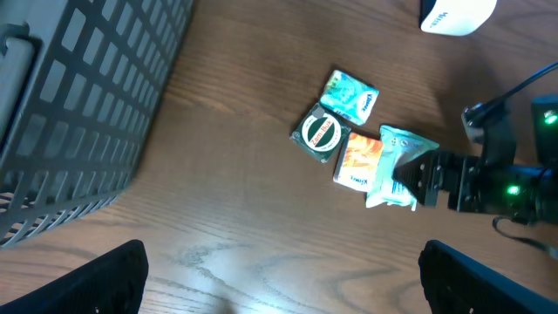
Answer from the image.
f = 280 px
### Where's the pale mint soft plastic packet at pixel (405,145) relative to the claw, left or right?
Right, no doubt.

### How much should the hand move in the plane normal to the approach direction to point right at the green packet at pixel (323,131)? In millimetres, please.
Move 59 millimetres right and 71 millimetres down.

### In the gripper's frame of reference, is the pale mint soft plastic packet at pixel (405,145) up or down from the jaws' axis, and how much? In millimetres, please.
Go 92 millimetres down.

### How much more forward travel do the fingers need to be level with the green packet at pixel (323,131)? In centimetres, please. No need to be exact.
Approx. 31 centimetres.

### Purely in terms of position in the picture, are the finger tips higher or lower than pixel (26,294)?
The finger tips are higher in the picture.

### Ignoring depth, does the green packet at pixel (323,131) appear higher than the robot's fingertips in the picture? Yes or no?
Yes.

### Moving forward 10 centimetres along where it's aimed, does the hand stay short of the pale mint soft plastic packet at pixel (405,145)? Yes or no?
yes

